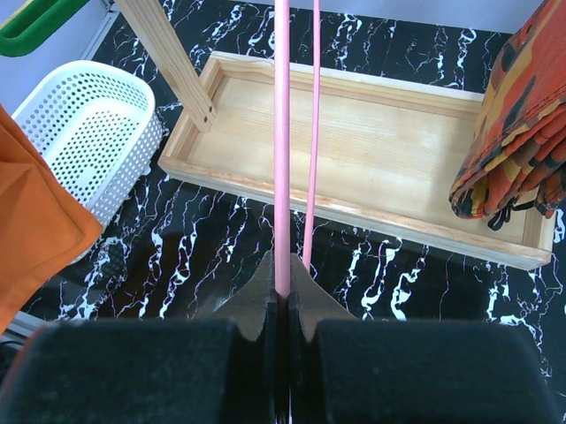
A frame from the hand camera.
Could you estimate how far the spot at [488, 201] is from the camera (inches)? 14.1
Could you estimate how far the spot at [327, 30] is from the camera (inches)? 26.0
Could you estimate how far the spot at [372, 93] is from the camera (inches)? 22.2
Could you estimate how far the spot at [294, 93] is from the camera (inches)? 24.1
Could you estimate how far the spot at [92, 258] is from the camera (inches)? 22.3
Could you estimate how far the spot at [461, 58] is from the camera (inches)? 23.5
